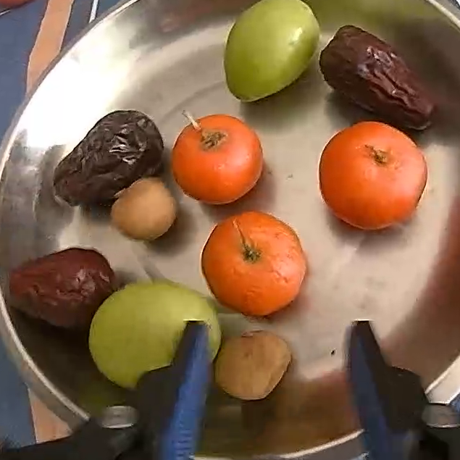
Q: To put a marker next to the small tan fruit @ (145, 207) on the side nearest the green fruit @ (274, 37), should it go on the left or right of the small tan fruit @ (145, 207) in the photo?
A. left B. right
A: B. right
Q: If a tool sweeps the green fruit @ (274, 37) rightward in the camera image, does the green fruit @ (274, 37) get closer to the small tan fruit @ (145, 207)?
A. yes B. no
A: B. no
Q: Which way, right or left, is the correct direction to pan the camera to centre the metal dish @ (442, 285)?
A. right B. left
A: A. right
